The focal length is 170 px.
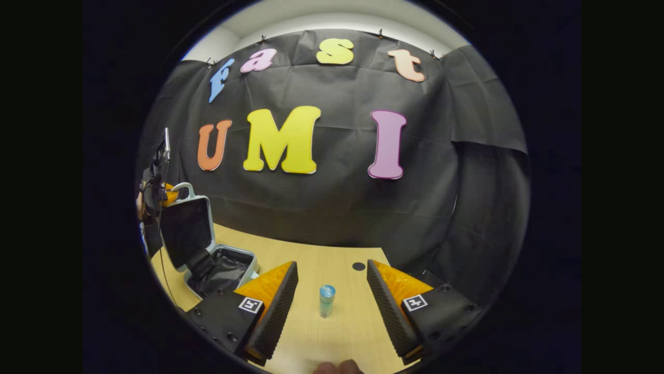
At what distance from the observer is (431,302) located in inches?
2.47

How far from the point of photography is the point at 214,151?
70.5 cm

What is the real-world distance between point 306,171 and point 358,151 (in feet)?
0.78

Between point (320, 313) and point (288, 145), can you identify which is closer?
point (320, 313)

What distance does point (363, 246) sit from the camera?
32.39 inches

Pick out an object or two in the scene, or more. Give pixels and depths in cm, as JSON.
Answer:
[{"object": "teal skin care bottle", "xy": [326, 302], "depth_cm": 33.6}, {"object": "table", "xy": [311, 254], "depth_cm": 72.8}]

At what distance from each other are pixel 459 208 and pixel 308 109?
0.93 metres

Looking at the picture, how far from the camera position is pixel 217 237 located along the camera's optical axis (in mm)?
733

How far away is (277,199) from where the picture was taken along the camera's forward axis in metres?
0.76

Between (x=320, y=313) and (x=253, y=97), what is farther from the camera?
(x=253, y=97)

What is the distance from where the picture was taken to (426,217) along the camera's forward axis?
0.77m

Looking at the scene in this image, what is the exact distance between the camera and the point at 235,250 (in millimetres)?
534

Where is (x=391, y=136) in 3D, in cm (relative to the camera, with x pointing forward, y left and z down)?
(64.8, -26.3, -32.2)

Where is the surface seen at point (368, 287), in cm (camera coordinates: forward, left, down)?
(53.5, -13.8, 34.8)

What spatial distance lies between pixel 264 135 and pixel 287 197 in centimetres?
33.9

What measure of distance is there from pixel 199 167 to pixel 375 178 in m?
0.94

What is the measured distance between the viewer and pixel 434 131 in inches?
25.07
